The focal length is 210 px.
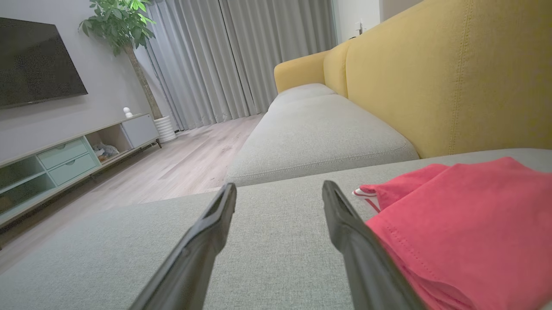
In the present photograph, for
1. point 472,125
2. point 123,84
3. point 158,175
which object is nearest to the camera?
point 472,125

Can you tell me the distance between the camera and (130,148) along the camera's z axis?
2.441 m

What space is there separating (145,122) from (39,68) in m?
1.050

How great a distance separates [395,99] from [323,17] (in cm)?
312.3

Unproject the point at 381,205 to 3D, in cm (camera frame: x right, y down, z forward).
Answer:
(10.5, 3.3, 21.1)

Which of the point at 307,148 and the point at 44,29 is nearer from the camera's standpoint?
the point at 307,148

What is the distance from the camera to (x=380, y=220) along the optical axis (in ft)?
0.626

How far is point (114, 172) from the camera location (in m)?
2.322

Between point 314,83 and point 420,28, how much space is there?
206.0 centimetres

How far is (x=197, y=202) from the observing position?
43.2cm

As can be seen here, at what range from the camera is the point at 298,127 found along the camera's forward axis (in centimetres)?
78.8

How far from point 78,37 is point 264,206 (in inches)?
133.81

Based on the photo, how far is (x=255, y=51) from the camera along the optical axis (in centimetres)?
329.9

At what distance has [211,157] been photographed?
1976mm

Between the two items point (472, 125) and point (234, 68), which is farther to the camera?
point (234, 68)

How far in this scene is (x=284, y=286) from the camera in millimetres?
206

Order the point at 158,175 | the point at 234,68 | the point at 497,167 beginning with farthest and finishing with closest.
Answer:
the point at 234,68 → the point at 158,175 → the point at 497,167

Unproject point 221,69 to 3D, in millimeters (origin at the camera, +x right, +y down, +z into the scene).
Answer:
(-892, -1684, 3450)

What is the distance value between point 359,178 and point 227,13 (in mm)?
3734

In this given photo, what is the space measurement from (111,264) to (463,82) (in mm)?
708

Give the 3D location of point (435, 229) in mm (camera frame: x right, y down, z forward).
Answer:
(128, 46, 167)

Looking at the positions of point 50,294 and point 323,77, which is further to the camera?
point 323,77

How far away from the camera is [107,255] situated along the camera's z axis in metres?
0.322
